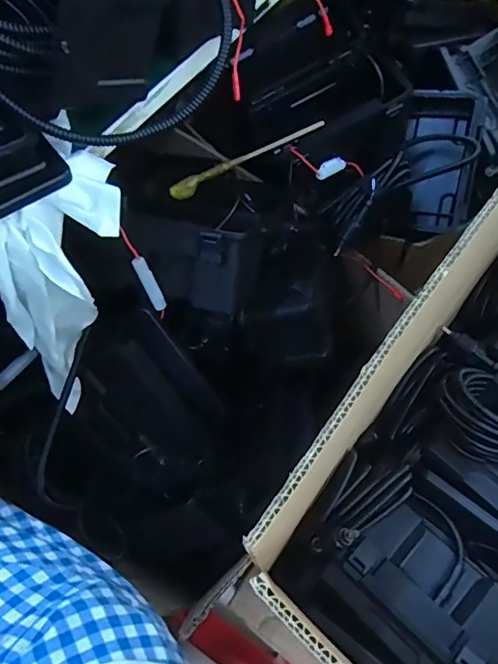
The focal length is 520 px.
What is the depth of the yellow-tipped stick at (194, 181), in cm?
59.9
